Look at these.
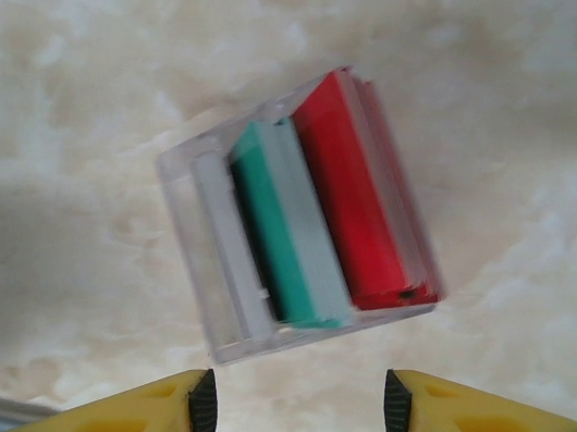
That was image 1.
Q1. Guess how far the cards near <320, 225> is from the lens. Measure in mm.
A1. The distance between the camera and the cards near <320, 225> comes out to 169 mm.

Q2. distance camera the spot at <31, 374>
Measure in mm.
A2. The camera sees the spot at <31, 374> at a depth of 263 mm.

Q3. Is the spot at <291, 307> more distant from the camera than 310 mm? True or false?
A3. false

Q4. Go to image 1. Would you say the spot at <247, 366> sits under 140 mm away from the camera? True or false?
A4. false

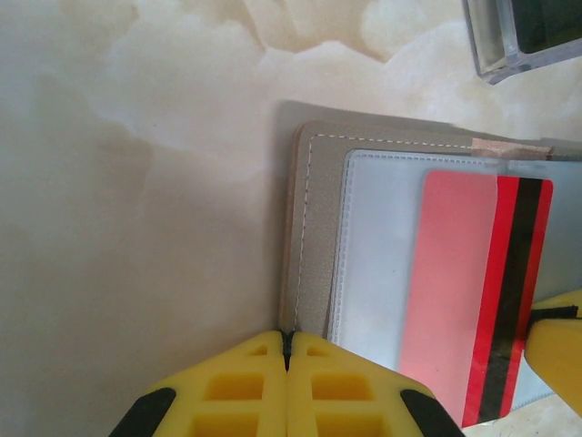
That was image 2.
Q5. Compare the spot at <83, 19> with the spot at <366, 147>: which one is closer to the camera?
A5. Of the spot at <83, 19> and the spot at <366, 147>, the one in front from the camera's view is the spot at <83, 19>.

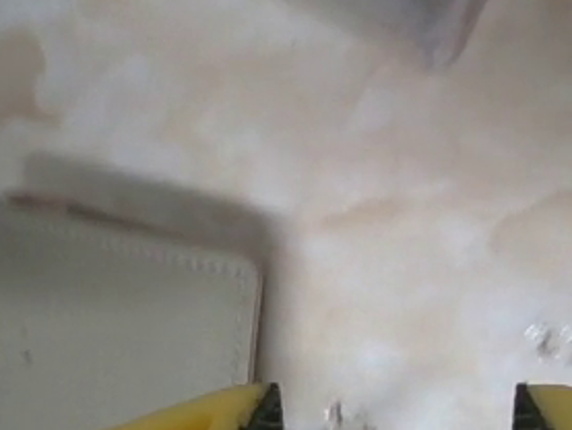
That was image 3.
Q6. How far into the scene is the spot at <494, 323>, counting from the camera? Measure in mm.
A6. Seen from the camera, the spot at <494, 323> lies at a depth of 166 mm.

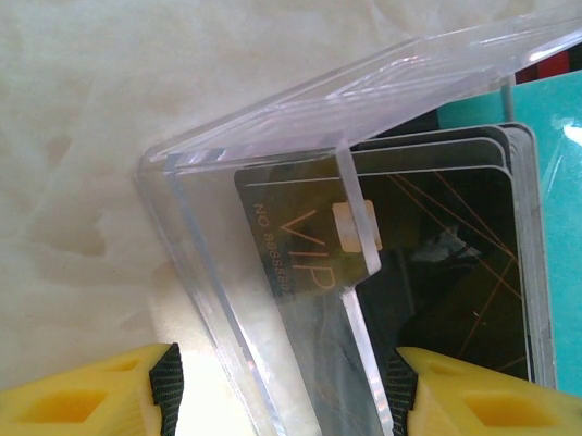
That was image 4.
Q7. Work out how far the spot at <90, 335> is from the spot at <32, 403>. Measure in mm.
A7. The straight-line distance between the spot at <90, 335> and the spot at <32, 403> is 25 mm.

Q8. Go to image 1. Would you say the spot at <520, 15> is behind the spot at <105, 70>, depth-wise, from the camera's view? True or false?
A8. false

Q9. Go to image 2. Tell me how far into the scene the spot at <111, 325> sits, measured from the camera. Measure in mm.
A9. Seen from the camera, the spot at <111, 325> lies at a depth of 77 mm.

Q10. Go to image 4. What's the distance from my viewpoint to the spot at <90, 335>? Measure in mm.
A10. Measured from the camera, the spot at <90, 335> is 90 mm away.

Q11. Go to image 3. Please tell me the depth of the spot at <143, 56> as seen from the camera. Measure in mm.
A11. From the lens, the spot at <143, 56> is about 202 mm away.

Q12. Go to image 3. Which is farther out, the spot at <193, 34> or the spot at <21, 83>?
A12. Of the spot at <193, 34> and the spot at <21, 83>, the more remote from the camera is the spot at <21, 83>.

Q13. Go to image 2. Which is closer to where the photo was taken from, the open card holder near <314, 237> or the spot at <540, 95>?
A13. Comparing the open card holder near <314, 237> with the spot at <540, 95>, the nearer to the camera is the open card holder near <314, 237>.

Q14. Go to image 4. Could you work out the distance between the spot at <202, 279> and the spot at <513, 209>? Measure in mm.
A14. Between the spot at <202, 279> and the spot at <513, 209>, the distance is 68 mm.

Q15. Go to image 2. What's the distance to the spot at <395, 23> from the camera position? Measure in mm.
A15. The estimated depth of the spot at <395, 23> from the camera is 94 mm.

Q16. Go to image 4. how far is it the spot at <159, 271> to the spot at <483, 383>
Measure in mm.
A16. The Euclidean distance from the spot at <159, 271> to the spot at <483, 383> measures 69 mm.

